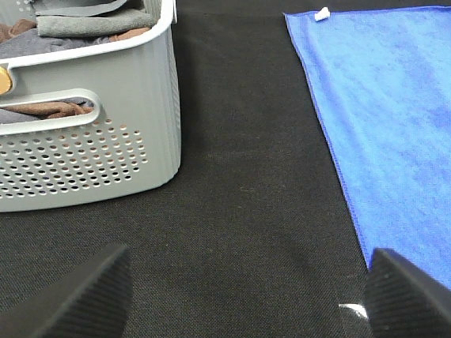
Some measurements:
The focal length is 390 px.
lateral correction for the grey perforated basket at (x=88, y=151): left
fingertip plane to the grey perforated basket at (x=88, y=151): 24.5 centimetres
